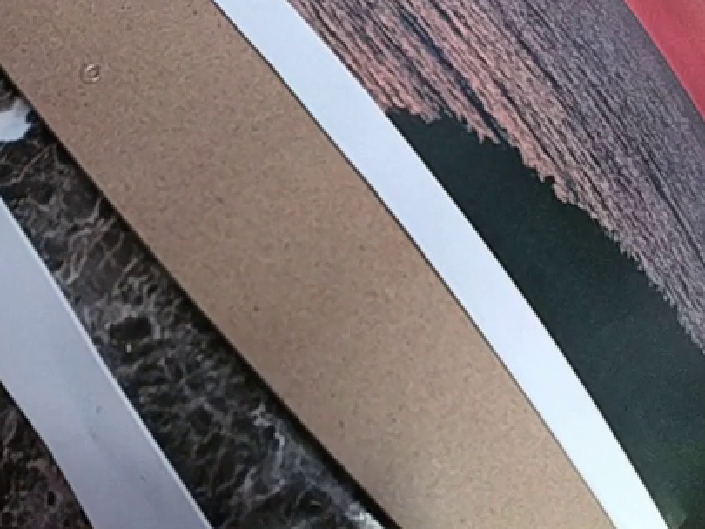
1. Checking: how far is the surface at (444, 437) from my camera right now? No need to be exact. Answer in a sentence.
Seen from the camera, the surface at (444, 437) lies at a depth of 12 centimeters.
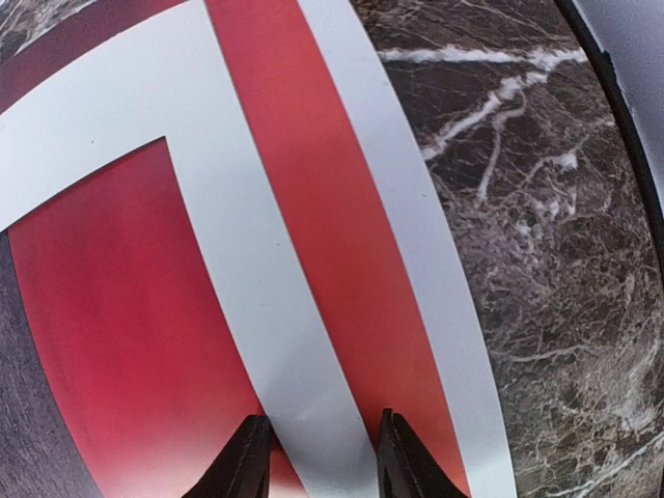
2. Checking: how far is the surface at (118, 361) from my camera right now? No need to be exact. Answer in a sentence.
Seen from the camera, the surface at (118, 361) lies at a depth of 10 centimeters.
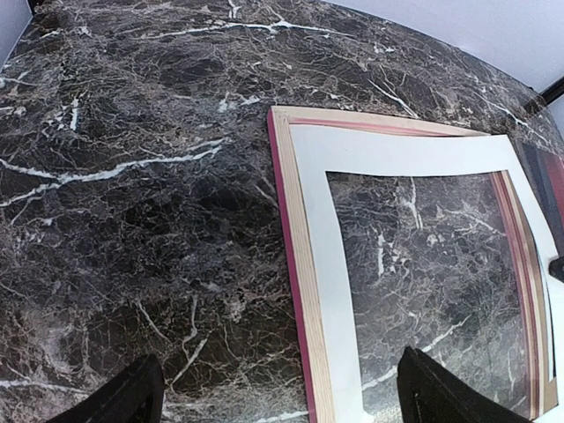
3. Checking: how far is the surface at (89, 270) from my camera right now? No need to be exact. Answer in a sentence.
Seen from the camera, the surface at (89, 270) lies at a depth of 20 centimeters.
